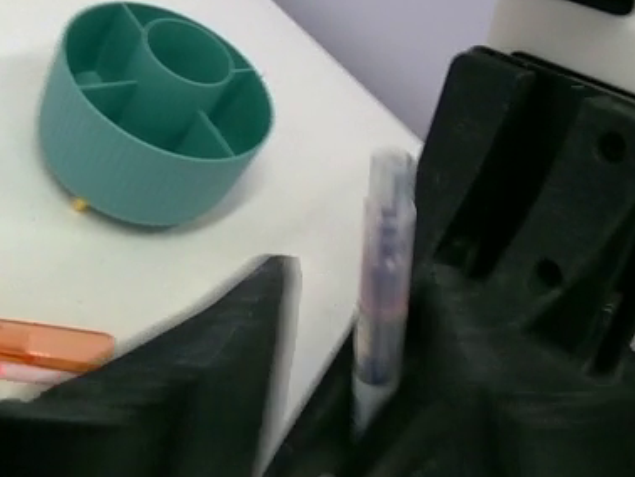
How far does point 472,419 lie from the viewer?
0.084 m

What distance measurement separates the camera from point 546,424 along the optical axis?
52mm

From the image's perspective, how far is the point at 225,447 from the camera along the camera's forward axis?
102 millimetres

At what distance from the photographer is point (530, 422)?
0.058 metres

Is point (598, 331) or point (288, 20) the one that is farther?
point (288, 20)

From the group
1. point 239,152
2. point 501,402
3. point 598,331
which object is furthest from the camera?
point 239,152

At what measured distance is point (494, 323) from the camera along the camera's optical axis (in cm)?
10.3

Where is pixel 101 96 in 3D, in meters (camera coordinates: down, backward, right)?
(-0.089, -0.423, -0.134)

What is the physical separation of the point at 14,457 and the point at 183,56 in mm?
450

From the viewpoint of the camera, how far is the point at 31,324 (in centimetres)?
39.6

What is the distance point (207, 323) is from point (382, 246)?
3.6 cm

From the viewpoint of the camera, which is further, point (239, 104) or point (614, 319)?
point (239, 104)

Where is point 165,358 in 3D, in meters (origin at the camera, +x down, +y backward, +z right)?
(0.016, -0.091, -0.020)

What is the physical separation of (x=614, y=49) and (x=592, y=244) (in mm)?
54

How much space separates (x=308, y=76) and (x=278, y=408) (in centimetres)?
39.1

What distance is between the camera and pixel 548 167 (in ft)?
0.546

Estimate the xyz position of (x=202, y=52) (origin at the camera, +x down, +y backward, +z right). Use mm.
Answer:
(-131, -467, -80)

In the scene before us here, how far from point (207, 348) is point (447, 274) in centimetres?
5.6

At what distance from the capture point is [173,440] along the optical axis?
0.077m

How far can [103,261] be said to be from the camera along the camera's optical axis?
0.456 metres

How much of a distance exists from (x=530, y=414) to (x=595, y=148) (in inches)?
3.96

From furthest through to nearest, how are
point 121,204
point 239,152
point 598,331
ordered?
point 239,152 → point 121,204 → point 598,331

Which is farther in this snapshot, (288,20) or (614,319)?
(288,20)
